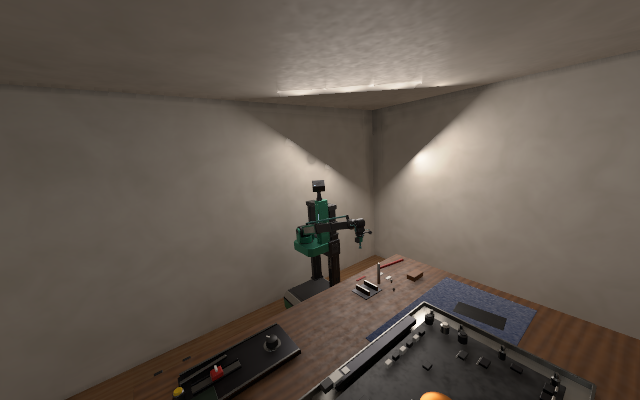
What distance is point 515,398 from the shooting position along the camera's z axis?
0.94 meters

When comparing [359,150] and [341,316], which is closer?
[341,316]

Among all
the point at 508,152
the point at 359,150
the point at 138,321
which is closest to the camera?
the point at 138,321

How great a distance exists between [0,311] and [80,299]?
15.34 inches

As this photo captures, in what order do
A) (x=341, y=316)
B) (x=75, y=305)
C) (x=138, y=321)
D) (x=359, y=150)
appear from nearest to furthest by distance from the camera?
1. (x=341, y=316)
2. (x=75, y=305)
3. (x=138, y=321)
4. (x=359, y=150)

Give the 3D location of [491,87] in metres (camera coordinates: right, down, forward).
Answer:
(1.720, -1.128, 2.369)

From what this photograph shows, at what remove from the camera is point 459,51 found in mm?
1473

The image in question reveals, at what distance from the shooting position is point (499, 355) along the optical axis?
3.643 ft

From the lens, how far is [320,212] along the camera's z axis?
7.773 ft

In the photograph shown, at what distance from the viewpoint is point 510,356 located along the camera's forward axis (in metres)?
1.15

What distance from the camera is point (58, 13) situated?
0.86 metres

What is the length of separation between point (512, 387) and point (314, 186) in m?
1.78

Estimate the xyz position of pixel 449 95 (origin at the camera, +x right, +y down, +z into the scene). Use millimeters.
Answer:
(1473, -1189, 2688)

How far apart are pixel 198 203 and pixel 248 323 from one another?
1412 millimetres

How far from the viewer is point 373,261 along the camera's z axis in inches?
150.08

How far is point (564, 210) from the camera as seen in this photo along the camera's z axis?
210.6 cm

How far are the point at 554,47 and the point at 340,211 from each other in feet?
8.34

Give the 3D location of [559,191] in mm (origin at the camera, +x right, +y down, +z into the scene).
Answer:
(2140, -76, 2111)

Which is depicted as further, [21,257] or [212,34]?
[21,257]

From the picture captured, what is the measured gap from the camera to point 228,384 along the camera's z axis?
1.10m

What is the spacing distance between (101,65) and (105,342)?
2.14 m

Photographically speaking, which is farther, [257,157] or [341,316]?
[257,157]

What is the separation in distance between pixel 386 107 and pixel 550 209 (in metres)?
2.19
